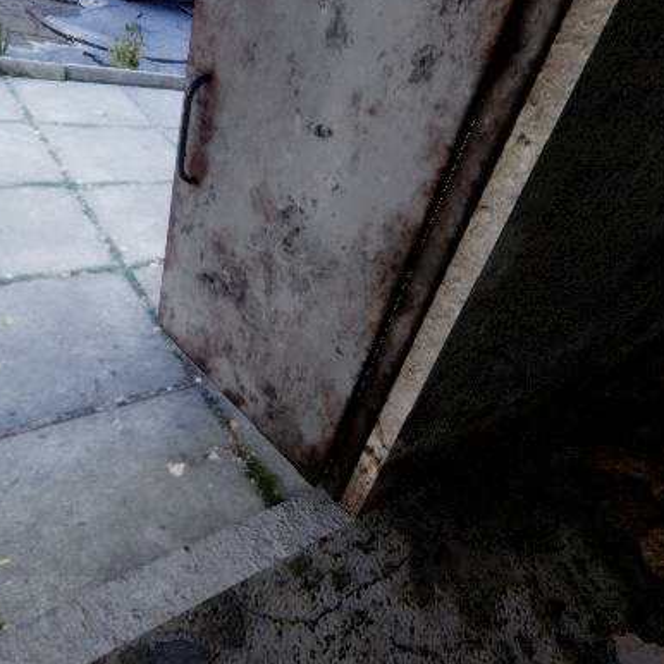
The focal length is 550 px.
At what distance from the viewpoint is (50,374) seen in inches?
99.8

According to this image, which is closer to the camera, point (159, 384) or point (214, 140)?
point (214, 140)

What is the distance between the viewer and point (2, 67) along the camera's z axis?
4.85 metres

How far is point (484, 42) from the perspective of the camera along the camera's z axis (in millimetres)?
1276

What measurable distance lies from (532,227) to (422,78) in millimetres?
512

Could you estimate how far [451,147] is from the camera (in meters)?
1.42

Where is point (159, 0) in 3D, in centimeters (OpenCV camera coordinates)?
(-280, -541, 887)

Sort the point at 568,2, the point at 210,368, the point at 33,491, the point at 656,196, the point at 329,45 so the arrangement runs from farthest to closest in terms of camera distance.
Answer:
1. the point at 210,368
2. the point at 33,491
3. the point at 656,196
4. the point at 329,45
5. the point at 568,2

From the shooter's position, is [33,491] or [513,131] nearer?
[513,131]

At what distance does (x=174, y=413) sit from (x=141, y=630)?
0.97 metres

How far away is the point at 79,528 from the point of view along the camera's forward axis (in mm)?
2044

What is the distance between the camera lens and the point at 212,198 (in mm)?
2191

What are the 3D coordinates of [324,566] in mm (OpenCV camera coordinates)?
(-23, 855, 2060)

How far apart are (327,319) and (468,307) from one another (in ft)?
1.76

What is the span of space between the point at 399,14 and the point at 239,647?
1.92 meters

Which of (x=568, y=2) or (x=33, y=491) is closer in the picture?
(x=568, y=2)

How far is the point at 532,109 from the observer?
4.25 ft

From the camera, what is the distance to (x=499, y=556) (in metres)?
2.29

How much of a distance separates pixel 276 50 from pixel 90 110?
3.78 metres

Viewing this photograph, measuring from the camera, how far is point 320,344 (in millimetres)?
2012

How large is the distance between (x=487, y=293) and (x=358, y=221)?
0.46 meters

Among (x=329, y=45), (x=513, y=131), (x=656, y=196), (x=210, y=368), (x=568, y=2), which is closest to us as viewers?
(x=568, y=2)

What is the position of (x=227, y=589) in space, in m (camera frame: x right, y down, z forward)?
(-0.35, 0.86, 1.91)
